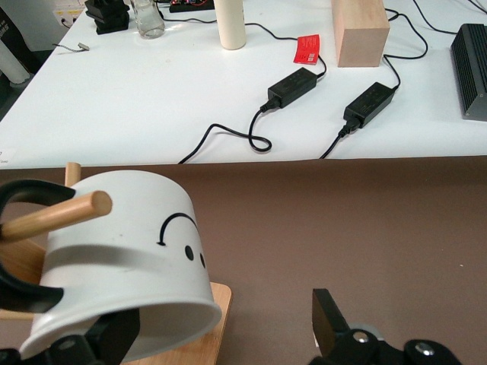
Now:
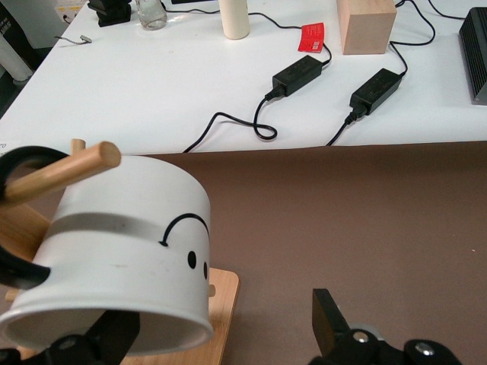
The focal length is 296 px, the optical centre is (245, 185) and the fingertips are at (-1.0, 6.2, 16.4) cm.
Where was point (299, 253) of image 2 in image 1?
[291, 266]
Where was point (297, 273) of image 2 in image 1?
[289, 286]
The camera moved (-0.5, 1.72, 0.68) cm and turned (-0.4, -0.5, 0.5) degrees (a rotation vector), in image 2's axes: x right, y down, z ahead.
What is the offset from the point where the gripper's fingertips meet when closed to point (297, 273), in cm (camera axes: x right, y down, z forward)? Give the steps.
Match in image 1: (289, 286)
Lens distortion: small, but the shift is too small to rely on once the turn is undone
Depth ~ 39.8 cm
Right of the camera = (x - centre x) * depth / focal length = (297 - 245) * 39.8 / 296 = 7.0 cm
Down from the camera = (y - centre y) * depth / focal length = (273 - 185) * 39.8 / 296 = 11.8 cm
From the fingertips = (right, down, depth) - fingertips = (7.0, 11.8, 39.8) - (-1.0, 6.2, 16.4) = (8.0, 5.6, 23.4) cm
Between the fingers? no
